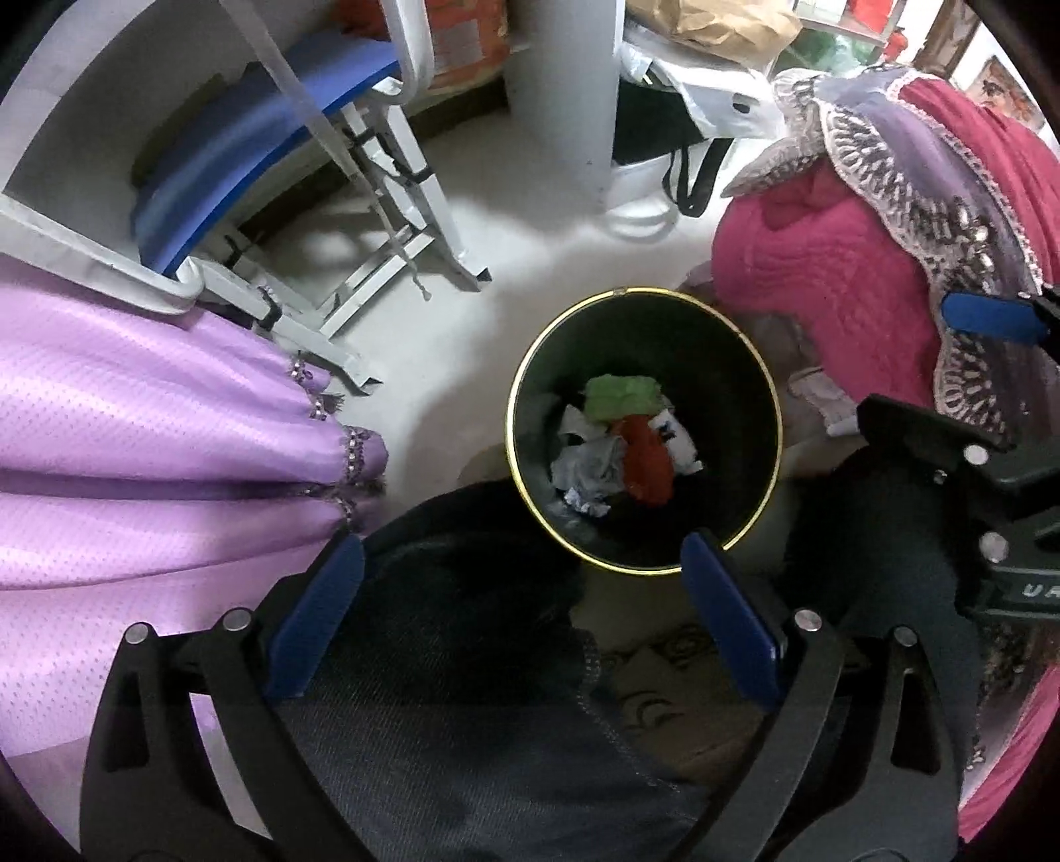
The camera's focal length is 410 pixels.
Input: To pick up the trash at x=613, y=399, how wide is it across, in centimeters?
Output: Approximately 5.0 cm.
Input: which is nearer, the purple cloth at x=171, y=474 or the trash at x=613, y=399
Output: The purple cloth, it seems.
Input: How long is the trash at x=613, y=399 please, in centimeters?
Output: Somewhere around 9.7 cm.
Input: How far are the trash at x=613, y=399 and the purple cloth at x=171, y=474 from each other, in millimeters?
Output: Around 455 mm.
